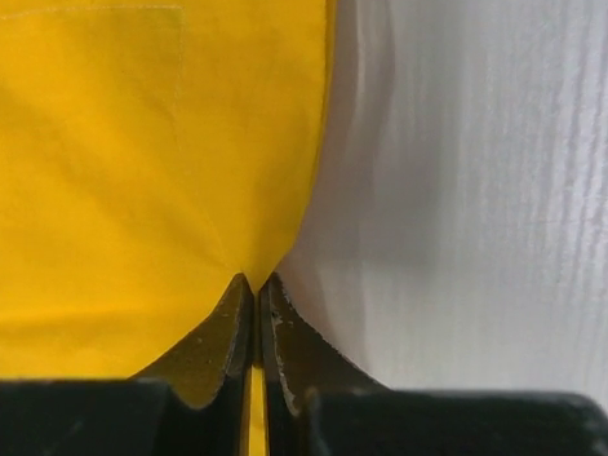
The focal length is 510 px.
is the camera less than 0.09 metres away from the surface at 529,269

no

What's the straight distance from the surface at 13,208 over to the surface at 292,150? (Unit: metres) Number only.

0.096

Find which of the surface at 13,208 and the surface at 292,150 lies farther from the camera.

surface at 13,208

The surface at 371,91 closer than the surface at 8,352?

yes

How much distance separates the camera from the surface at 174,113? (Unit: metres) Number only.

0.139

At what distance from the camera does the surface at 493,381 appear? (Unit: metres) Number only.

0.157

